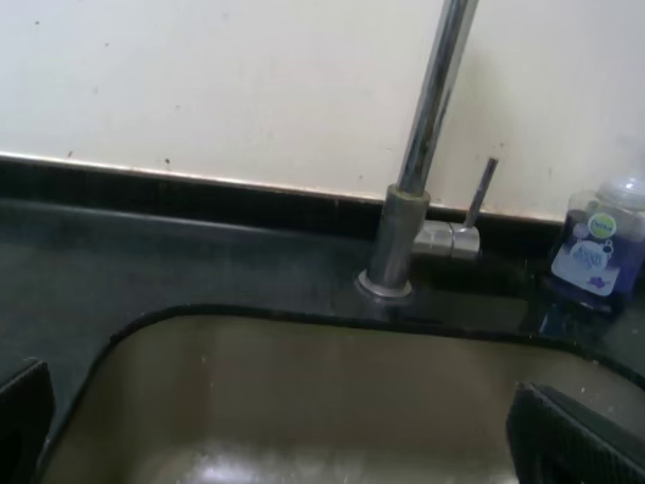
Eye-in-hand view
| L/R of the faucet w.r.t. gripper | right |
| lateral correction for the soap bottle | right |
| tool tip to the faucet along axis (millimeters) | 283 |
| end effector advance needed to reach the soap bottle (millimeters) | 305 |
